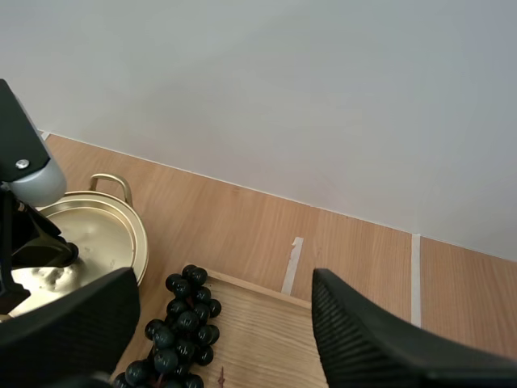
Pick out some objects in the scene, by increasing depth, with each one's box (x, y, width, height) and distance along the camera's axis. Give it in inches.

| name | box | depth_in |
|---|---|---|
| dark grape bunch | [113, 264, 108, 124] | 12.3 |
| gold metal pan | [10, 174, 139, 142] | 13.9 |
| wooden tray | [191, 269, 137, 119] | 14.0 |

